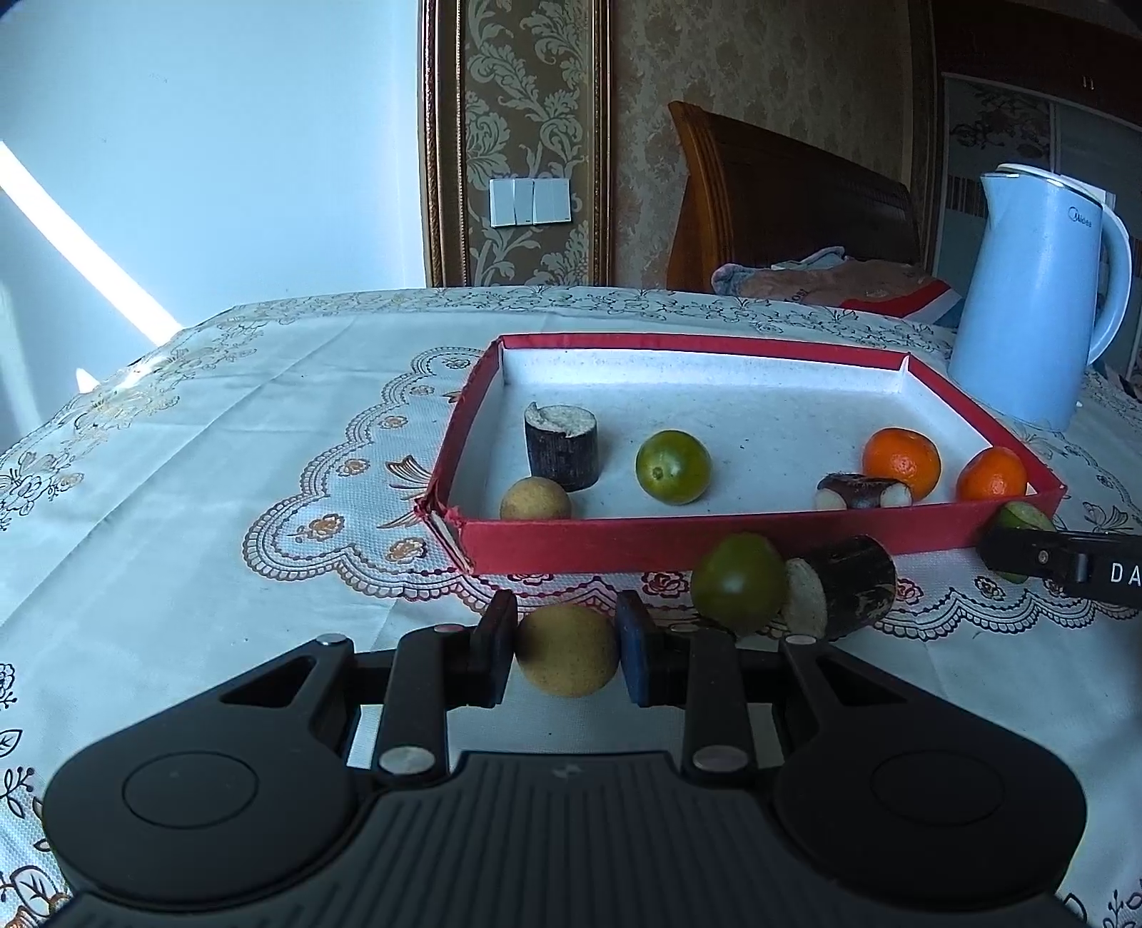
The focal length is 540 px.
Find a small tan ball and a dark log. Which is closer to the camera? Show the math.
Small tan ball: pixel (536, 498), depth ≈ 20.5 cm
Dark log: pixel (846, 589), depth ≈ 15.7 cm
Compare the depths: 15.7 < 20.5
Closer to the camera: dark log
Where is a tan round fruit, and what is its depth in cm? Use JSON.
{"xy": [568, 648], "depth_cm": 13.1}
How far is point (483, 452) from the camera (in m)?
0.27
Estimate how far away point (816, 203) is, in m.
1.38
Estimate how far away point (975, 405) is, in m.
0.27
